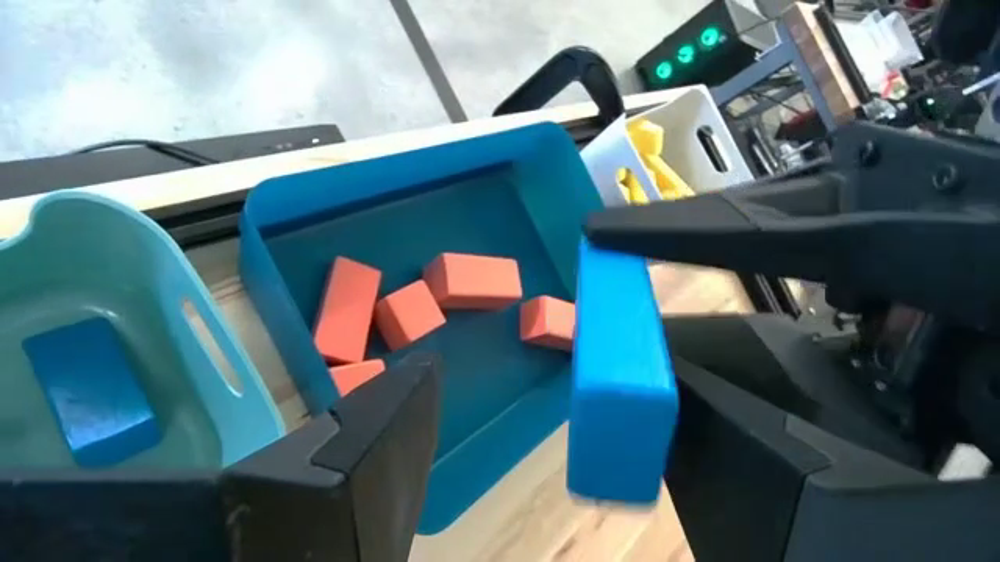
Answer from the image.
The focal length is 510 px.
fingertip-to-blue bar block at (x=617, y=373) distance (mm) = 30
